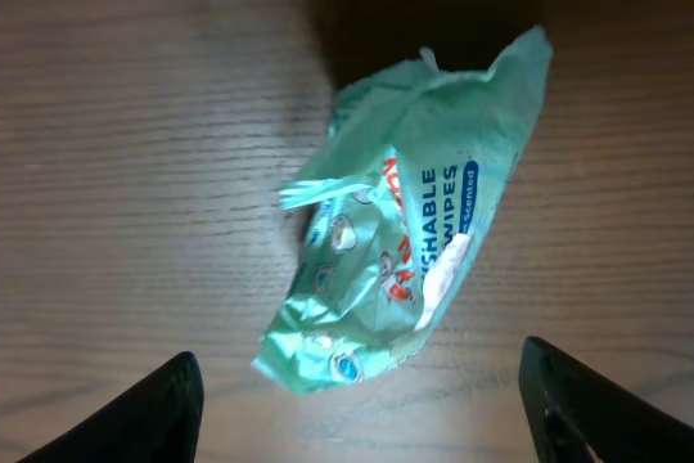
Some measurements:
planar gripper move to the green packet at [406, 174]	1.2cm right and 4.5cm up
tool tip to the green packet along axis	1.3cm
